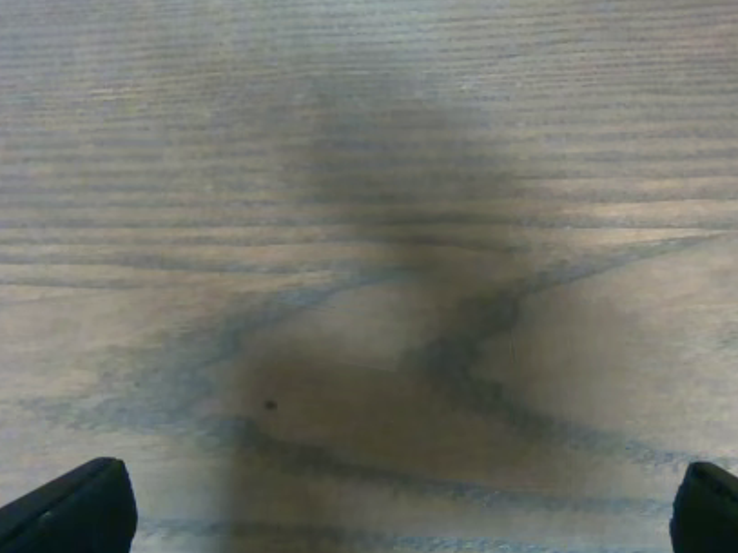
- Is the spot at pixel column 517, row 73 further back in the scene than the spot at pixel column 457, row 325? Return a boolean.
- true
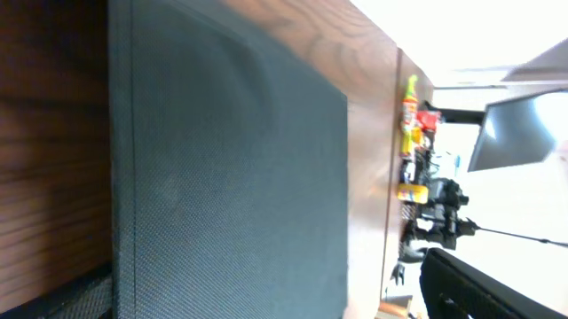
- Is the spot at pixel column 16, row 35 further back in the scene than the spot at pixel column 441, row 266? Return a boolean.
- true
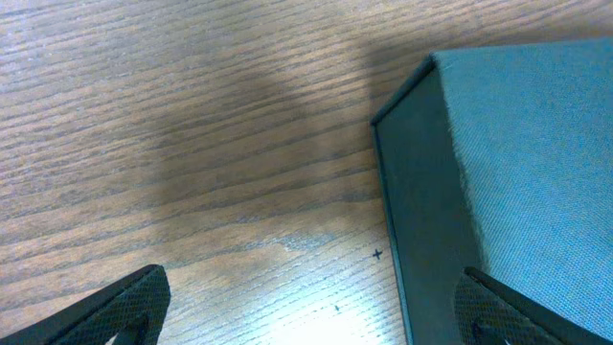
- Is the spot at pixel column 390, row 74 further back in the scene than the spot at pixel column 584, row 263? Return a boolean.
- true
